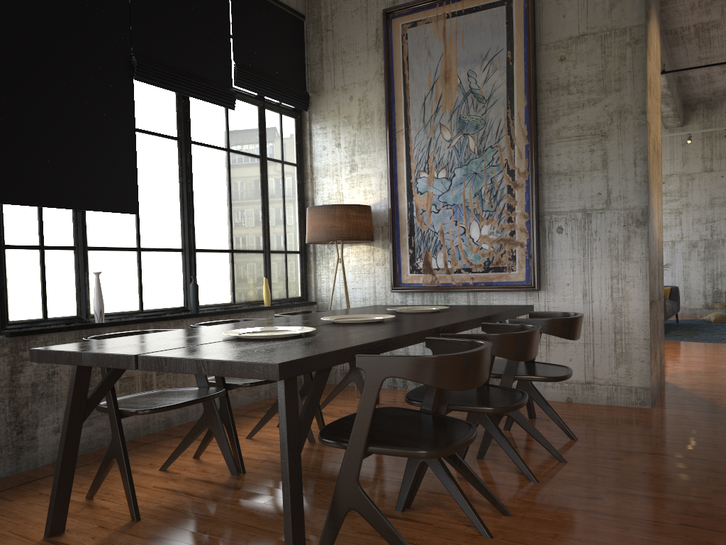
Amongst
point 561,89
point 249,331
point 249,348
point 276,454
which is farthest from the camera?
point 561,89

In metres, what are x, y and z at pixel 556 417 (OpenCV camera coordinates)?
(1.52, 0.97, 4.91)

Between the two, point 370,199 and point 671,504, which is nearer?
point 671,504

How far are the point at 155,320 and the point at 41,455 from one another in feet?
4.55

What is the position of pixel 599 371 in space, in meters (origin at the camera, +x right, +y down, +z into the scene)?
(2.27, 0.75, 6.03)

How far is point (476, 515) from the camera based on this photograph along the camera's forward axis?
3.18 m

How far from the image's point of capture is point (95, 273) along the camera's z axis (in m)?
4.97

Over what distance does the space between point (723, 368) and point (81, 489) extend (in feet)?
24.2

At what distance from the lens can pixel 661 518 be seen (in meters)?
3.31

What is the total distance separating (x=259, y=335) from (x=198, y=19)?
12.7 feet

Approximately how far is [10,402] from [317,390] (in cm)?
274

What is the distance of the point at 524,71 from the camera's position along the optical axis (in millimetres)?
6203

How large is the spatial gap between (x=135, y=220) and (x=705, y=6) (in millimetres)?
9190

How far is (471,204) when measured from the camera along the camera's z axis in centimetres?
653

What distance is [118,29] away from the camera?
520 cm

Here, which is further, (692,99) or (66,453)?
(692,99)

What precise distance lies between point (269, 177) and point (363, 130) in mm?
1216

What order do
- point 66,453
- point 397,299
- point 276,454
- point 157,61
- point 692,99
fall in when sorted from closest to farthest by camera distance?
point 66,453 < point 276,454 < point 157,61 < point 397,299 < point 692,99

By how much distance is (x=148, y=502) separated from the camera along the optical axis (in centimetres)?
378

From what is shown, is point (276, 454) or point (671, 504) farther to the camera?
point (276, 454)

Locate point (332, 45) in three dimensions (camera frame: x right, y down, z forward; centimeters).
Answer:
(-35, -290, 737)

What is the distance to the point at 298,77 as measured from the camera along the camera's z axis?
291 inches

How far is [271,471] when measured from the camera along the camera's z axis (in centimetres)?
429
